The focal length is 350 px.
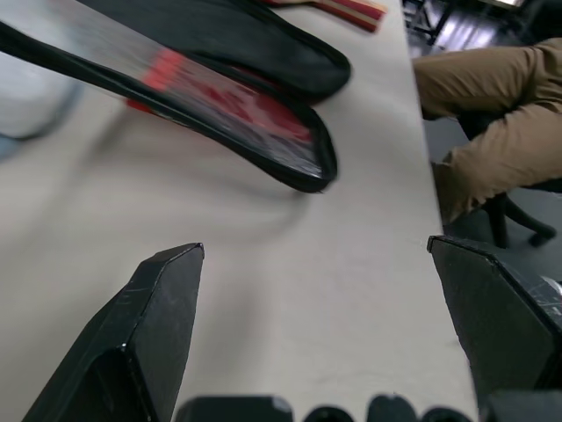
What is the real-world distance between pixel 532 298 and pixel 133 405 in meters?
0.075

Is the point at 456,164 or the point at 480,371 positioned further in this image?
the point at 456,164

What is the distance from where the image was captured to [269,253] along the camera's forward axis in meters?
0.173

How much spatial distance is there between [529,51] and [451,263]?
109.0 cm

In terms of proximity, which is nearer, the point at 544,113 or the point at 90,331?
the point at 90,331

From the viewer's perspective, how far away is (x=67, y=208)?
0.521 ft

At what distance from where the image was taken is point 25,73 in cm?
16.2

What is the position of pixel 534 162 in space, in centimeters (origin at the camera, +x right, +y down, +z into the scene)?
(60.5, -12.0, 81.9)

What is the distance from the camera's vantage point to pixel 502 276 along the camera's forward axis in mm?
71

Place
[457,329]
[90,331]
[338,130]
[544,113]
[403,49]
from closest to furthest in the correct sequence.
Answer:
[90,331], [457,329], [338,130], [403,49], [544,113]

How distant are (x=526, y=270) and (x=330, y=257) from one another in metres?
0.112

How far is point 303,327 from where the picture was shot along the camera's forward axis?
0.504 ft

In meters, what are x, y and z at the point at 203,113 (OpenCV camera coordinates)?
(-0.037, -0.047, 0.165)

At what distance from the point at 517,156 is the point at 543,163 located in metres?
0.060

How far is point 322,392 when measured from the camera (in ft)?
0.455

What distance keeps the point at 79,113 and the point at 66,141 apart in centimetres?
2.3

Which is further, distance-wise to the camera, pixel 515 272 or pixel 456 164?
pixel 456 164

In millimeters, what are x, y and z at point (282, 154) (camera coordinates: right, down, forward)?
(0, -32, 194)

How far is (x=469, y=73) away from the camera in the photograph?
0.907m

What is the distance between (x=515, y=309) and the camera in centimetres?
6.6

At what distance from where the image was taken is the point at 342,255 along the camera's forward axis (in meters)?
0.182

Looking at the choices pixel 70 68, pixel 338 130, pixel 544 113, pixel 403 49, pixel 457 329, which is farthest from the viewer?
pixel 544 113

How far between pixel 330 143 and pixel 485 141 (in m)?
0.798
